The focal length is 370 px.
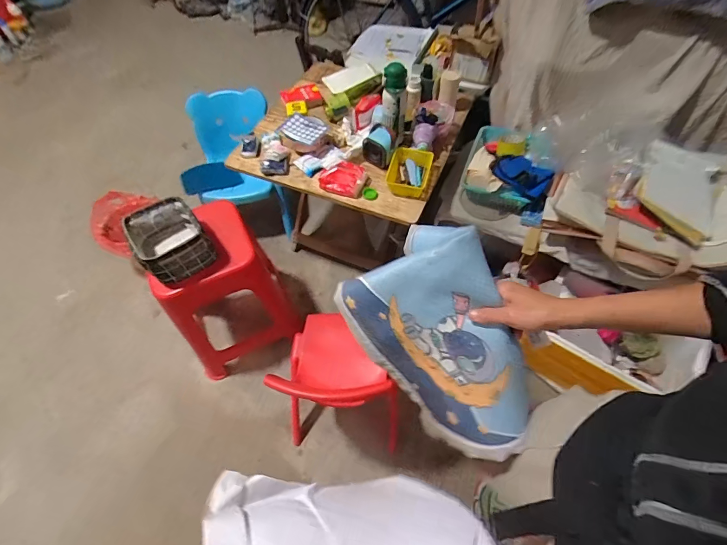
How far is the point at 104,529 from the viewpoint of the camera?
1043 millimetres

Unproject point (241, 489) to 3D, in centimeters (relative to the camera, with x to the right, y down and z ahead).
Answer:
(-15.2, 26.9, 45.6)

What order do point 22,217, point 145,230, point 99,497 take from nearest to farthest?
1. point 145,230
2. point 99,497
3. point 22,217

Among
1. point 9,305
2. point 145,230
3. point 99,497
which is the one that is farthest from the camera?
point 9,305

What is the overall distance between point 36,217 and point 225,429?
5.421 feet

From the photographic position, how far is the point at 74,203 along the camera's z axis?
199.5 centimetres

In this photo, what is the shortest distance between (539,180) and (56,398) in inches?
67.70

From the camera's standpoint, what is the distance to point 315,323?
1094mm

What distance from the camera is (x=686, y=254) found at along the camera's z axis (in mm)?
880

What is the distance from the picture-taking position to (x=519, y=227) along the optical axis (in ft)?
3.680

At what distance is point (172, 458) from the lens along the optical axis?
45.30 inches

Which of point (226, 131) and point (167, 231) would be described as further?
point (226, 131)

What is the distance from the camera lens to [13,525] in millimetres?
1054

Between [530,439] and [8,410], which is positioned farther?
[8,410]

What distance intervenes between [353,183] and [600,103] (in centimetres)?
85.9

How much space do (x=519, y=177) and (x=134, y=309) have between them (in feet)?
4.737

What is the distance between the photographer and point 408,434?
116.9 centimetres

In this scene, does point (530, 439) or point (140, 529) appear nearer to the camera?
point (530, 439)

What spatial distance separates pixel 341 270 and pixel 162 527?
0.996 metres

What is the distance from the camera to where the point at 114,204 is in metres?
1.464

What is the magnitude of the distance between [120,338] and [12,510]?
0.551 m

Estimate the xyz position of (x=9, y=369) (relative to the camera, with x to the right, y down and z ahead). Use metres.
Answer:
(-1.249, 0.344, 1.299)

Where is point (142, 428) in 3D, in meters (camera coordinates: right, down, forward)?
(-0.718, 0.508, 1.196)
